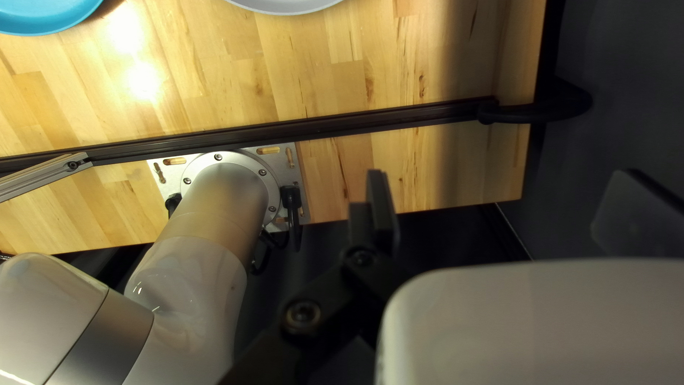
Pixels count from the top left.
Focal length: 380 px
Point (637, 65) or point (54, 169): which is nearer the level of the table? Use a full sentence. The one that's lower is point (637, 65).
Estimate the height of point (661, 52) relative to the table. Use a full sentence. Measured up from the table, point (661, 52) is at 39 millimeters.
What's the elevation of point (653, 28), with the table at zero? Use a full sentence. Point (653, 28) is 22 millimeters above the table.
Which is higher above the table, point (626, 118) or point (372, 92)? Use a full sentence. Of point (626, 118) and point (372, 92), point (626, 118) is higher.
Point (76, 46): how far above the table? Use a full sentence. Relative to the table, the height of point (76, 46) is 0 millimeters.
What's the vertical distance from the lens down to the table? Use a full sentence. The camera is 425 millimeters above the table.
